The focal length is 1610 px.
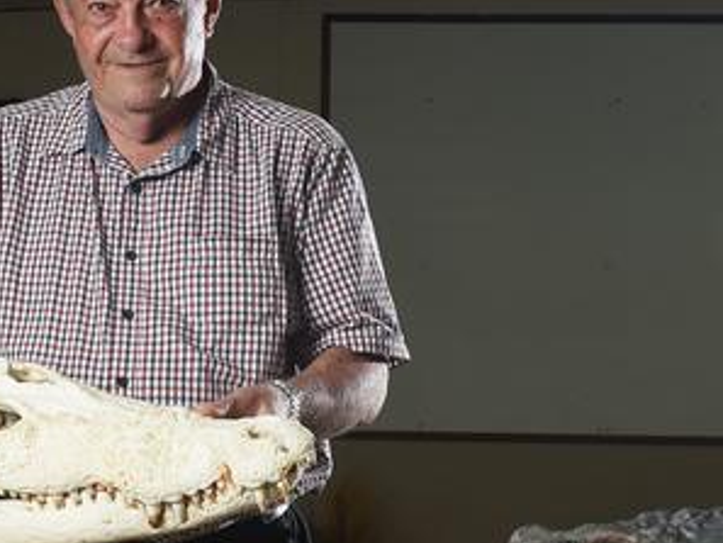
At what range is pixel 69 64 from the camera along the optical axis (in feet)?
25.6

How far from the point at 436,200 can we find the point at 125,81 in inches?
238

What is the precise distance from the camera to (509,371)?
7.78 metres

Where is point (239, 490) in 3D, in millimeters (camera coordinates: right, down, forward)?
(-99, 178, 1307)

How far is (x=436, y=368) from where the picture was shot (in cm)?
774

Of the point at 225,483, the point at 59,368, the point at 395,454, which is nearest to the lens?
the point at 225,483

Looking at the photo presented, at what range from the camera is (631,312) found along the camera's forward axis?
309 inches

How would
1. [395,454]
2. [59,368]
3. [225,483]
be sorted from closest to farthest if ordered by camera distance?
[225,483] < [59,368] < [395,454]

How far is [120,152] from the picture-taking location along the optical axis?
6.32 feet

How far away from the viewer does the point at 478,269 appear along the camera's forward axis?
25.7 ft

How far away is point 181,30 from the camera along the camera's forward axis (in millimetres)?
1816

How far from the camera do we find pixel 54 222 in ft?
6.24

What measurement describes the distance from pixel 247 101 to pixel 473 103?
5925 millimetres

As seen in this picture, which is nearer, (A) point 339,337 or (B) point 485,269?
(A) point 339,337

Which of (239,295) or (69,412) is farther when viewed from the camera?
(239,295)

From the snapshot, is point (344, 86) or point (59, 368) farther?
point (344, 86)

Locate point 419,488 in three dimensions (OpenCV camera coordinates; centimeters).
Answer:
(28, 104, 777)

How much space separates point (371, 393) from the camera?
193 cm

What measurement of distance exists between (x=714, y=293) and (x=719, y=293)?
23mm

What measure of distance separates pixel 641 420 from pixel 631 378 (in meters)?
0.20

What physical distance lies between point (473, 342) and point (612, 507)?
3.32 feet

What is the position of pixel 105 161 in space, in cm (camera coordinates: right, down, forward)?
(-31, -13, 192)

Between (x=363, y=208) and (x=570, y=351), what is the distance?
19.2 ft
